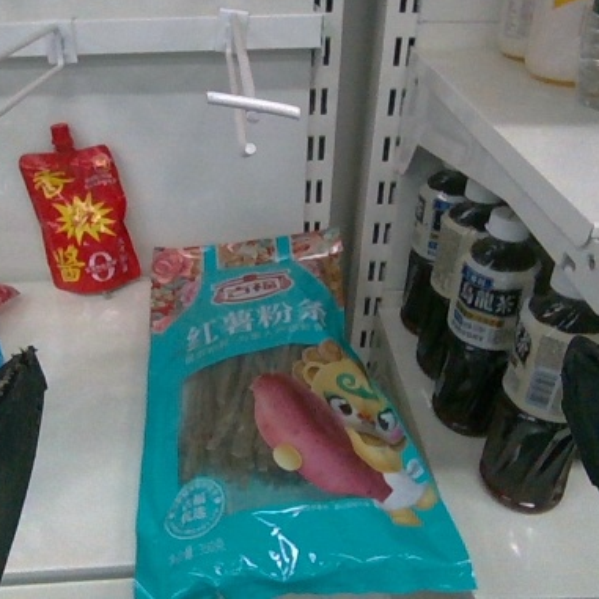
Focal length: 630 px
### what length is the red pouch seen at (73, 183)
Answer in centimetres. Just the number.
17.6

### Can the hand, opened 5 centimeters, get around the red pouch seen at (73, 183)? Answer yes or no.
no

### Distance between the red pouch seen at (73, 183) and the teal noodle packet seen at (288, 485) please
Answer in centimetres. Just the number.
36.4

### How far from the camera would you say the red pouch seen at (73, 183) is, in centimetres? Just the number.
62.4

